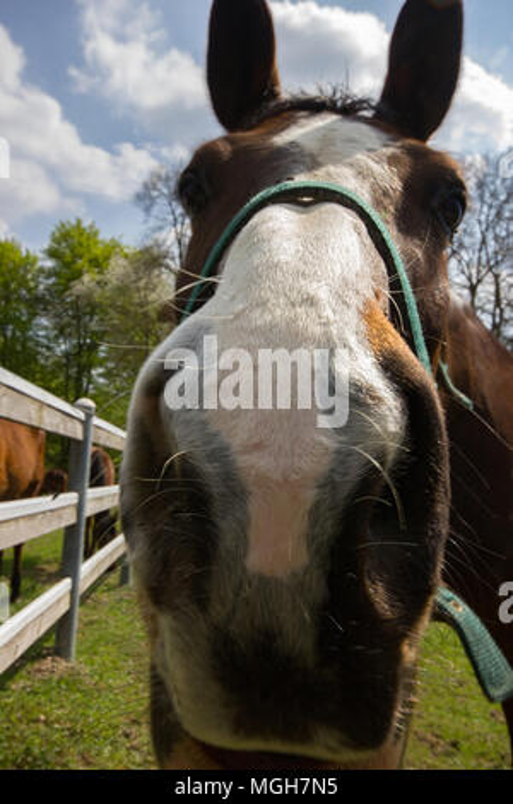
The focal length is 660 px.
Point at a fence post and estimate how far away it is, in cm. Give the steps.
Location: (76, 532)
Edge pixels: (69, 659), (86, 399)
Apparent size = √((86 - 69)² + (659 - 399)²) = 261 px
Actual size ≈ 130.0 cm
Distance = focal length × actual size / apparent size = 660 × 130.0 / 261 = 328.7 cm
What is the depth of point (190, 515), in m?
1.11
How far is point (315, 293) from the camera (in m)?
1.19
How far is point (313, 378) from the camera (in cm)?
109.4
